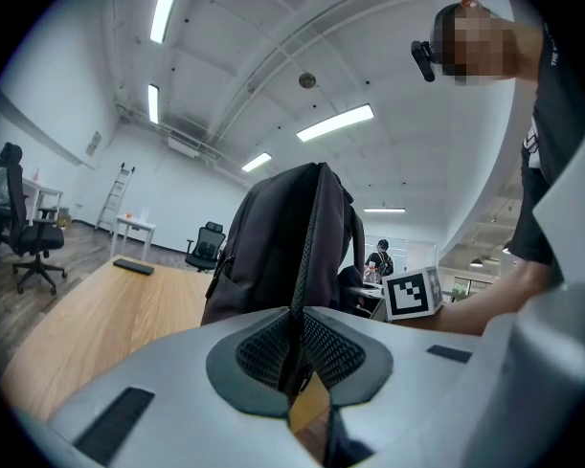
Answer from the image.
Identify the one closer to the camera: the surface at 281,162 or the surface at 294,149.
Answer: The surface at 294,149
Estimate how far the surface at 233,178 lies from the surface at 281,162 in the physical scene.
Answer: 1.62 m
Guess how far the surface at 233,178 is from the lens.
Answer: 4.32 m
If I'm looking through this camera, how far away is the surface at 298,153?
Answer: 3.83 m
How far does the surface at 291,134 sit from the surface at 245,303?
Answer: 3.89 m
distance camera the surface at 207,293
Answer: 0.20 m
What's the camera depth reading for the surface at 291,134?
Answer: 3.15 m
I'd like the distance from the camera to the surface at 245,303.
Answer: 0.19 m
